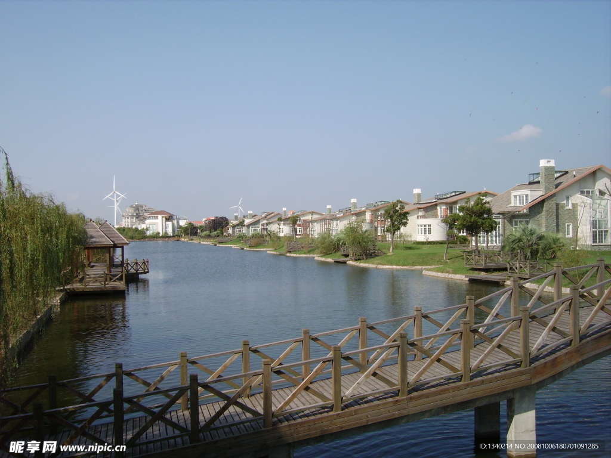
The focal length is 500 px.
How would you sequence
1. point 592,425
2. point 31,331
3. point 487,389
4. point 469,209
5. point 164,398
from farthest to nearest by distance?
point 469,209 → point 31,331 → point 164,398 → point 592,425 → point 487,389

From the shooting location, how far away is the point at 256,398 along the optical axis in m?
8.95

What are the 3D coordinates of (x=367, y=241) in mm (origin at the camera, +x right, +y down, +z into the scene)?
(6846, 1408, 55031)

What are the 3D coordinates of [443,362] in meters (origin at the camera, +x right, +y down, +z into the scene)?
(2.39, 2.31, 8.66)

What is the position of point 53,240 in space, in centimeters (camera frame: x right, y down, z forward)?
(-930, 43, 1848)

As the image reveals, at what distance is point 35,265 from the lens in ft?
49.2

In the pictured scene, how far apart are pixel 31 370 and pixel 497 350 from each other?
44.1 feet

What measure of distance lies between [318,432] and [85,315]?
1988 cm

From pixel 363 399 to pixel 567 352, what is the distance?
402 cm

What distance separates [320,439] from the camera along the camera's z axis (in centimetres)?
782

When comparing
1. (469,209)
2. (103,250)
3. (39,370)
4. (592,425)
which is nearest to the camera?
(592,425)

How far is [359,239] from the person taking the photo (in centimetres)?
5506

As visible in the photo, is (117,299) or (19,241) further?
(117,299)

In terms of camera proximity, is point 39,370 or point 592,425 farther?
point 39,370

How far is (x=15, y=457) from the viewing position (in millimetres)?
7043

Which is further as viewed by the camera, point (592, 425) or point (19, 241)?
point (19, 241)

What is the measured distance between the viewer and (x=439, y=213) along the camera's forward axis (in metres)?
67.1

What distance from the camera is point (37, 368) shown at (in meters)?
15.5

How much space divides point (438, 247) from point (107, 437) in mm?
53619

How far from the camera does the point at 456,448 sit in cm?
991

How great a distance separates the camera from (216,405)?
8.84 m

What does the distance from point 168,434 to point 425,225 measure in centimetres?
6123

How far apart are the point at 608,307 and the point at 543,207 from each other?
34.6 m
